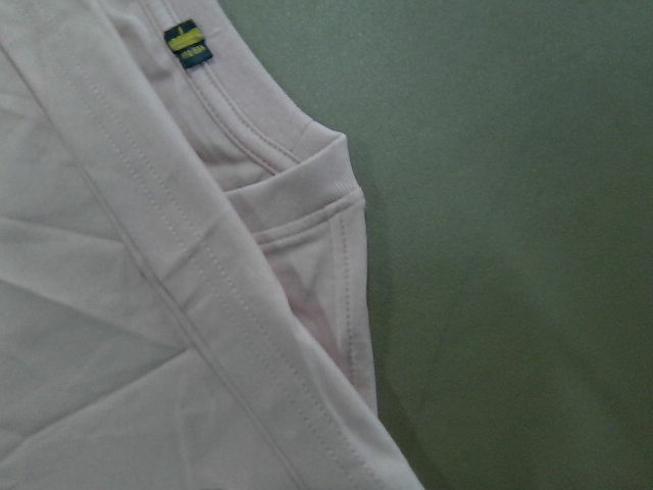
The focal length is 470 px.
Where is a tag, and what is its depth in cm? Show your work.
Position in the image: (189, 46)
Opposite edges: (173, 52), (204, 36)
Size in pixels = sqrt((204 - 173)**2 + (52 - 36)**2) = 35 px
Real size ~ 1.2 cm
Depth = focal length * real size / size in pixels = 470 * 1.2 / 35 = 16.1 cm
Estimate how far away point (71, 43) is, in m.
0.165
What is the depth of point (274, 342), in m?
0.152
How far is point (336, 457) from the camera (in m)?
0.148
